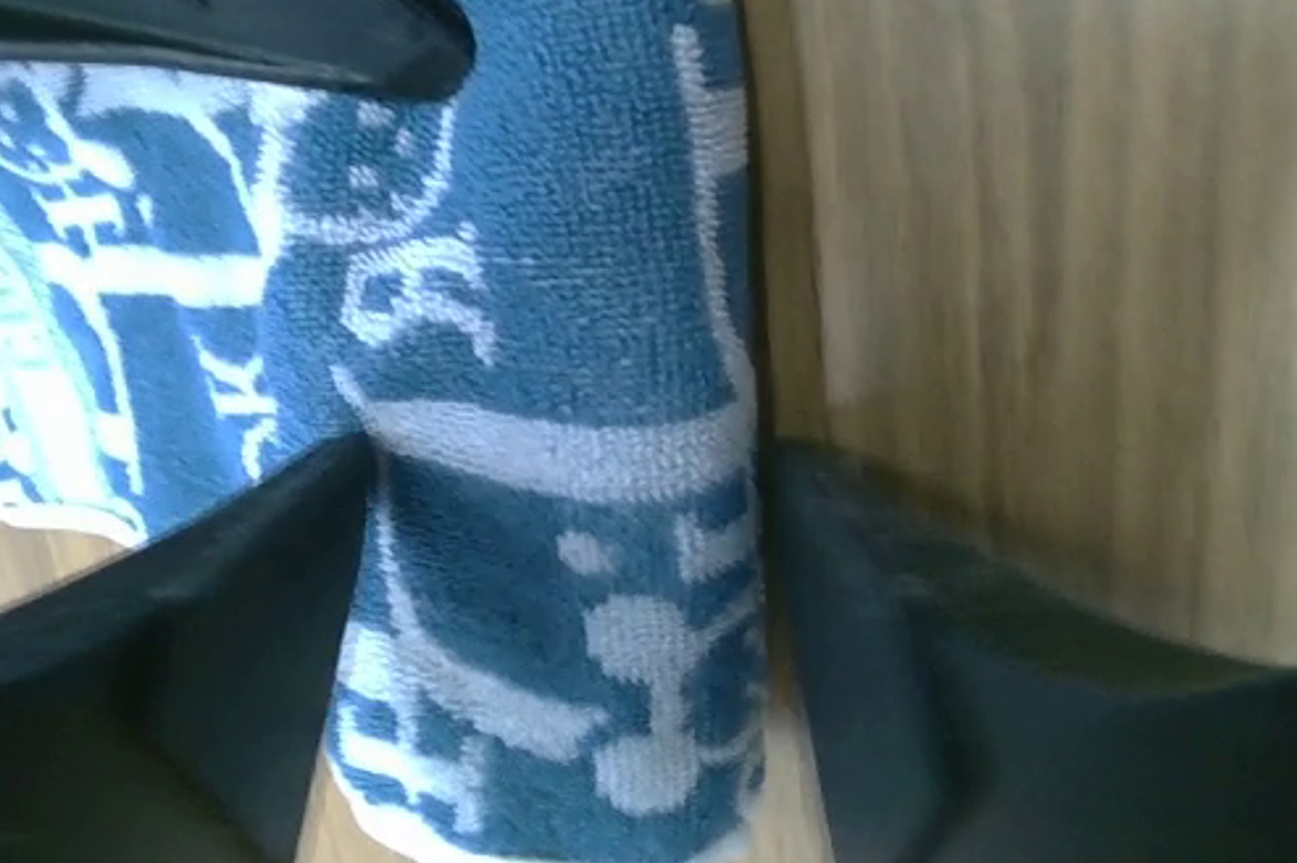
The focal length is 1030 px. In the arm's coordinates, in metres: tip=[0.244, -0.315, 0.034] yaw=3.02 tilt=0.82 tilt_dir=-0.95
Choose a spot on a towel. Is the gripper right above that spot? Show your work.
Towel: pixel (193, 277)
Going straight down, the gripper lands at: (566, 455)
Error right in the image ≈ -0.101 m
Error up in the image ≈ 0.010 m
Image right, in the arm's axes = (cos(yaw), sin(yaw)) = (cos(3.02), sin(3.02)) = (-0.993, 0.121)
Image up, in the arm's axes = (-sin(yaw), cos(yaw)) = (-0.121, -0.993)
Move = error right · image right + error up · image up = -0.101 · (-0.993, 0.121) + 0.010 · (-0.121, -0.993) = (0.099, -0.022) m
New position = tip + move = (0.244, -0.315) + (0.099, -0.022) = (0.343, -0.337) m
Length of the move = √(0.099² + (-0.022)²) = 0.101 m
Lined up (within 0.02 m)? 0.101 ≥ 0.02, so no
